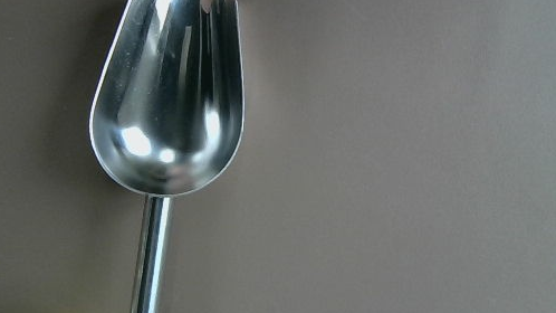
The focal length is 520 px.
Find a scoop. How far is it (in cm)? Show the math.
Position in the image: (169, 102)
Edge pixels: (90, 138), (215, 177)
Span in the image = sqrt((215 - 90)^2 + (177 - 138)^2) = 131 px
Physical span: about 8.2 cm
Depth = focal length * physical span / span in the image = 520 * 8.2 / 131 = 32.5 cm
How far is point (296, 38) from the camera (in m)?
0.365
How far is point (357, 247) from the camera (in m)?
0.379
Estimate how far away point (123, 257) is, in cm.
37.9
